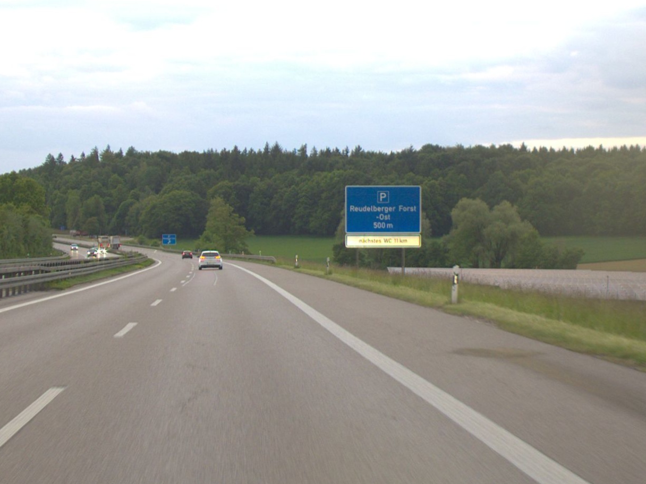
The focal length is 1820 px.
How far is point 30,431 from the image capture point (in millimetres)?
14819

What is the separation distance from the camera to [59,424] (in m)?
15.4

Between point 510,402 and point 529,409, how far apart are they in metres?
0.76

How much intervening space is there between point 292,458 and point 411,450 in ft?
3.31

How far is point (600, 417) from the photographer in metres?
16.2

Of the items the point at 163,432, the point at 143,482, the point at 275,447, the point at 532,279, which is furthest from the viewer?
the point at 532,279

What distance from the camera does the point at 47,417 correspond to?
1599cm

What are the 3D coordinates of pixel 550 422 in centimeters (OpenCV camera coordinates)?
(194, 154, 1562)

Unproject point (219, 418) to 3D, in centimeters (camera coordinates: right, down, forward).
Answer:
(-91, 155, 1608)

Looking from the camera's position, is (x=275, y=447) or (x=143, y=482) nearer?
(x=143, y=482)

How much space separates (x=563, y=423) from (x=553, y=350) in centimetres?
1039

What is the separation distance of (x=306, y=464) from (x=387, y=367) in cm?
1004

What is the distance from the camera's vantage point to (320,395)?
18.4 metres

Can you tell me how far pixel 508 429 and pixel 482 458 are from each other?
2086mm

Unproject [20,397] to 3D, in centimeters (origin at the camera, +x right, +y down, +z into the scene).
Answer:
(-305, 156, 1820)

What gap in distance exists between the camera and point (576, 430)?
15.0m

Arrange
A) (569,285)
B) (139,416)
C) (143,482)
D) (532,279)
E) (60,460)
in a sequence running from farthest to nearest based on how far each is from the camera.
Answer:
(532,279) > (569,285) > (139,416) > (60,460) > (143,482)

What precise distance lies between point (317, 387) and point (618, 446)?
230 inches

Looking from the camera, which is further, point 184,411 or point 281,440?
point 184,411

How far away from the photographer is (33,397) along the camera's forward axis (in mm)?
18230

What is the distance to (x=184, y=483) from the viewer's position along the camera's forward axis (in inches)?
459

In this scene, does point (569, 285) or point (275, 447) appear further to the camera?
point (569, 285)

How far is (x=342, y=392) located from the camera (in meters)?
18.8
